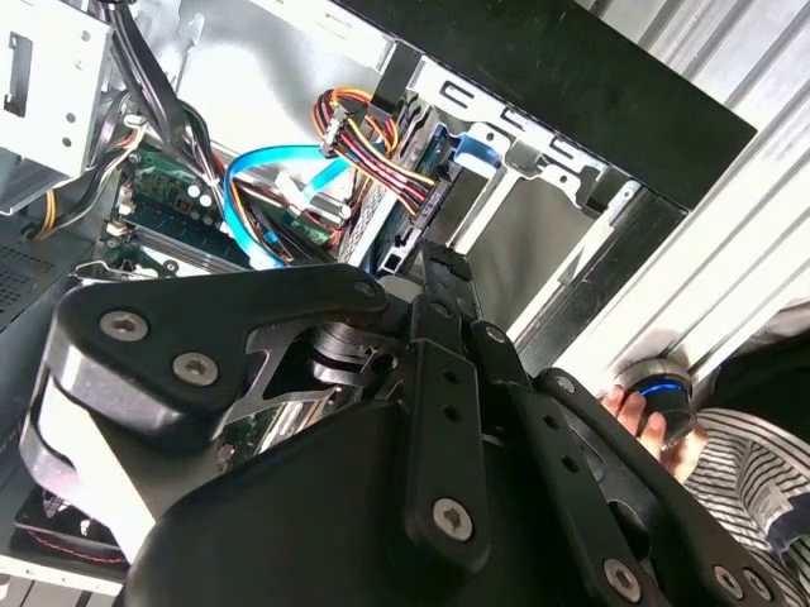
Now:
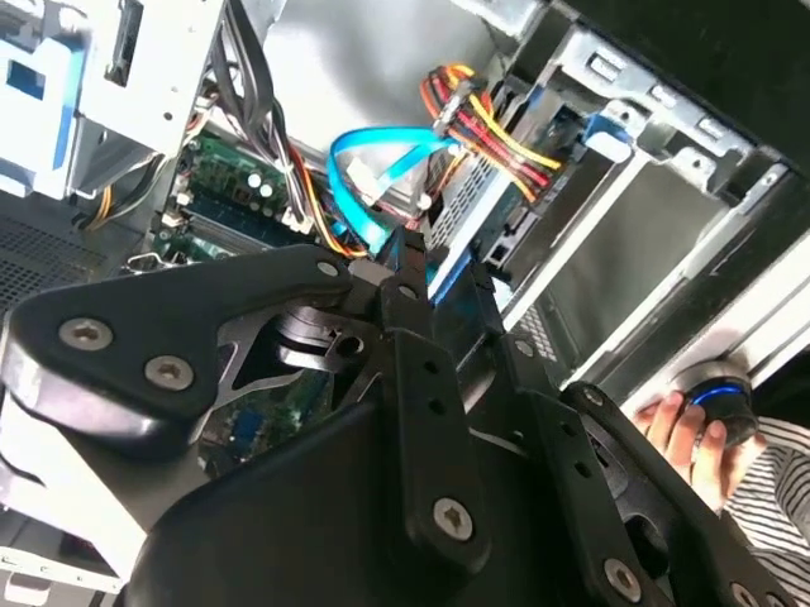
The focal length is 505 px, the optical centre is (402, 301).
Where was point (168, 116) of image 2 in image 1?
[68, 143]
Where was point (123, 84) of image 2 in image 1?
[21, 114]
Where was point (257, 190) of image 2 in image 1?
[197, 200]
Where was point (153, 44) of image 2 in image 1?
[45, 78]
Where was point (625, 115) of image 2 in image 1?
[490, 136]
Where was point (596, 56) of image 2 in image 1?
[449, 84]
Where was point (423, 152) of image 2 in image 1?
[342, 165]
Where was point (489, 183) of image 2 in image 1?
[383, 198]
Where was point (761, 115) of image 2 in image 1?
[603, 137]
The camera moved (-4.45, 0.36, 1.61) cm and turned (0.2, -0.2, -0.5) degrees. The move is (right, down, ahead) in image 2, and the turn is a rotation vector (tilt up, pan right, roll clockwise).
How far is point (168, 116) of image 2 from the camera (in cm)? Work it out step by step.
Same point in image 1: (68, 143)
Lens distortion: small
Without the rotation = (68, 143) rotated by (-0.2, 0.2, 0.5) degrees = (72, 142)
Disparity in x = 72 - 168 = -96 px
Pixels from centre = 72 - 402 = -330 px
Depth = (focal length * move right - pixels from centre * move ahead) / disparity = (505 * (-4.45) - (-330) * 1.61) / (-96) = (-2247.25 - (-531.3)) / (-96) = -1715.95 / (-96) = 17.9 cm
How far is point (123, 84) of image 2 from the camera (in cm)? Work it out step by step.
Same point in image 1: (21, 114)
Lens distortion: small
Without the rotation = (21, 114) rotated by (-0.2, 0.2, 0.5) degrees = (26, 113)
Disparity in x = 26 - 123 = -97 px
Pixels from centre = 26 - 402 = -376 px
Depth = (focal length * move right - pixels from centre * move ahead) / disparity = (505 * (-4.45) - (-376) * 1.61) / (-97) = (-2247.25 - (-605.36)) / (-97) = -1641.89 / (-97) = 16.9 cm
